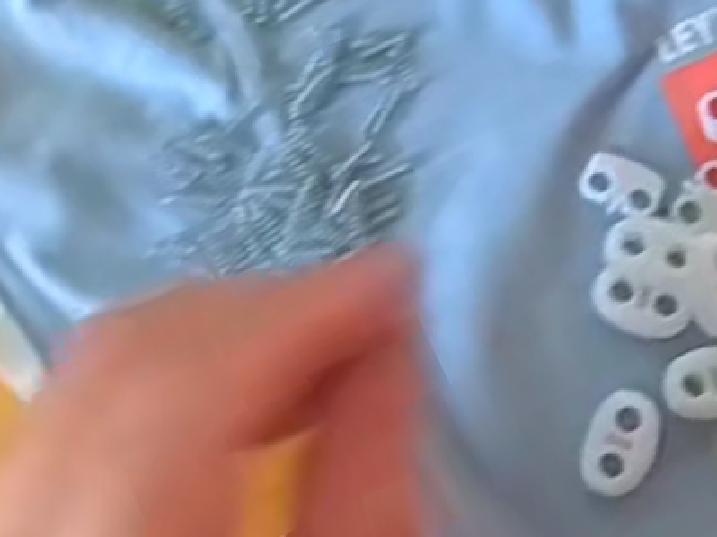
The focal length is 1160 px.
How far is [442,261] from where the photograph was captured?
0.861ft

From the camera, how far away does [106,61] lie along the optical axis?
288mm

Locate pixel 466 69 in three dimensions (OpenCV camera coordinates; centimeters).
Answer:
(2.5, -4.7, 27.0)

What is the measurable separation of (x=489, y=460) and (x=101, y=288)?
96 millimetres

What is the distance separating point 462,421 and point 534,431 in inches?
0.62

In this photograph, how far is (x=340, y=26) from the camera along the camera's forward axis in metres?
0.277

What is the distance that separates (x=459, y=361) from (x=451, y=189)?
0.039 m

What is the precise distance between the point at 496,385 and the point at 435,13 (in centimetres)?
8.9

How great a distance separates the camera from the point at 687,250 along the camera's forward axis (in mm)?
246

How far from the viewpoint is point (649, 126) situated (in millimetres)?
259

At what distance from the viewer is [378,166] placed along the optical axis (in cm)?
26.9

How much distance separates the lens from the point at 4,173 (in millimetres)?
283

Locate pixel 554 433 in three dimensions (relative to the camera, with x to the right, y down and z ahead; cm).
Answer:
(4.3, 3.6, 25.3)

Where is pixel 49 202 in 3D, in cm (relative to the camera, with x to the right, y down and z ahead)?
(-6.7, -1.6, 28.0)

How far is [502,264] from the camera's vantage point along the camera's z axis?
26.0cm

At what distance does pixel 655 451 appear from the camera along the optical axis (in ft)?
0.803
